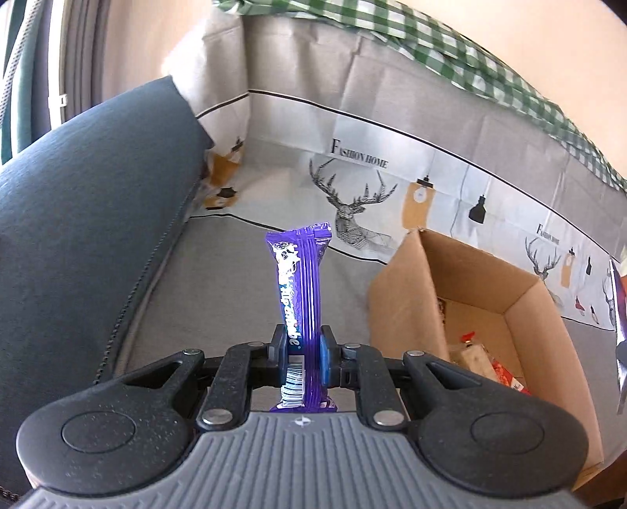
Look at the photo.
Query: dist the cardboard box seen at (408,297) to the deer-print cover seen at (353,195)? A rough figure will do. Don't use digits.
Result: three hundred twenty-two millimetres
Query: Estimate the true distance between the purple snack bar seen at (300,289) and the spot at (432,484). A rough figure will do. Don't use digits.
Result: one hundred eleven millimetres
Query: Does the purple snack bar seen at (300,289) lie beyond 200 millimetres of the camera? Return a boolean.
Result: false
Query: Is it the spot at (143,146) or the deer-print cover seen at (353,195) that's farther from the camera?
Result: the deer-print cover seen at (353,195)
